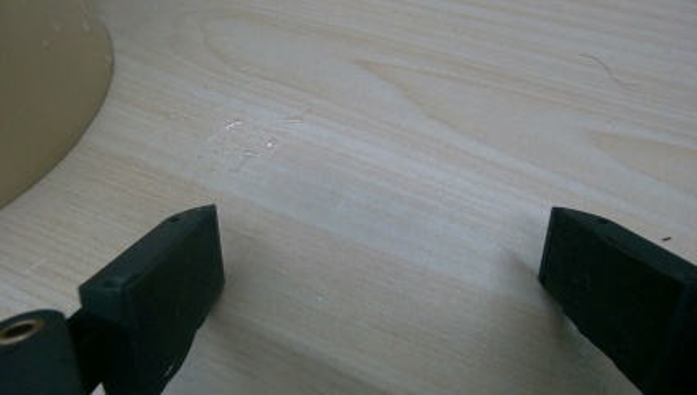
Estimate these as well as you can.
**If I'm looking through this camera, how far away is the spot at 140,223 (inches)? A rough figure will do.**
4 inches

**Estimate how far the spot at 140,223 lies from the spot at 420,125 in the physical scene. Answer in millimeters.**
95 millimeters

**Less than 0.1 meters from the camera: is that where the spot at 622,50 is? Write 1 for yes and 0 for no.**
0

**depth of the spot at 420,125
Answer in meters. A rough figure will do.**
0.12 meters

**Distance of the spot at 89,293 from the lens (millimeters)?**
55 millimeters

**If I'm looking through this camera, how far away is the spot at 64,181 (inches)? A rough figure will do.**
4 inches

